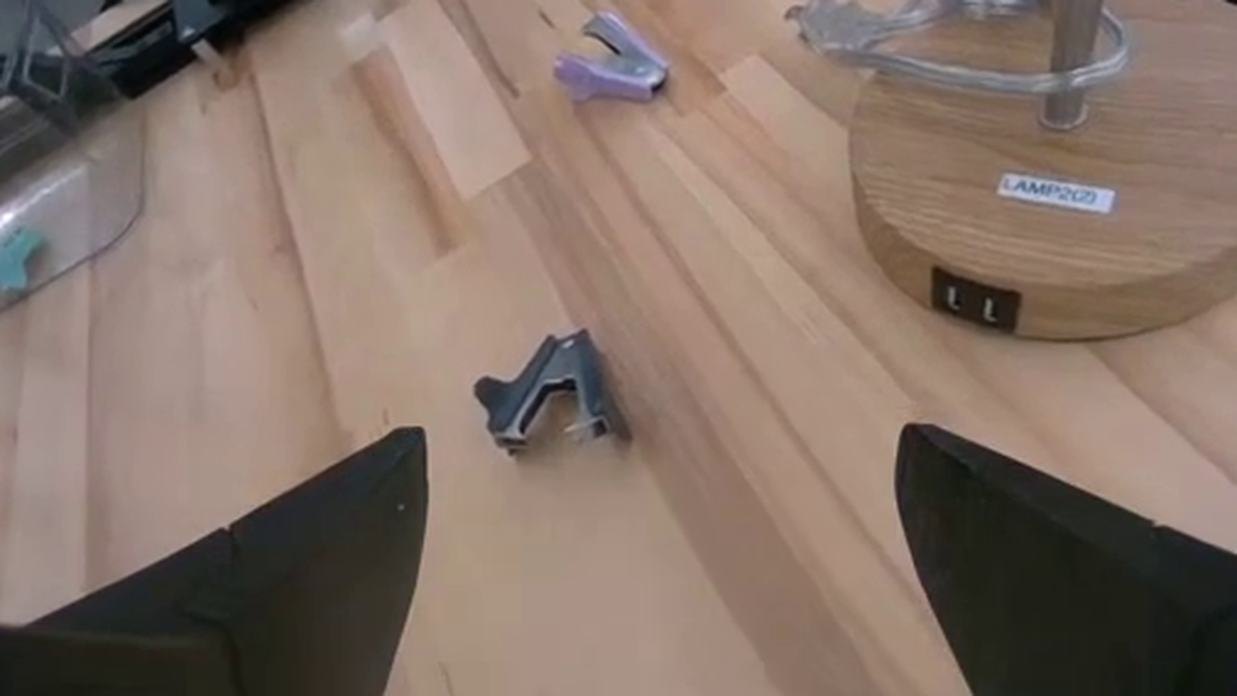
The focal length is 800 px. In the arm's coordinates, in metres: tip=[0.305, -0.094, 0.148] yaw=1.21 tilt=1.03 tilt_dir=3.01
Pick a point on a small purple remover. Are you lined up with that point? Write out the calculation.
Small purple remover: pixel (625, 77)
Going straight down, the gripper lands at: (824, 689)
Error right in the image ≈ -0.048 m
Error up in the image ≈ 0.279 m
Image right, in the arm's axes = (cos(yaw), sin(yaw)) = (cos(1.21), sin(1.21)) = (0.353, 0.936)
Image up, in the arm's axes = (-sin(yaw), cos(yaw)) = (-0.936, 0.353)
Move = error right × image right + error up × image up = -0.048 × (0.353, 0.936) + 0.279 × (-0.936, 0.353) = (-0.278, 0.054) m
Target = tip + move = (0.305, -0.094) + (-0.278, 0.054) = (0.027, -0.040) m
Length of the move = √((-0.278)² + 0.054²) = 0.283 m
Lined up (within 0.02 m)? 0.283 ≥ 0.02, so no
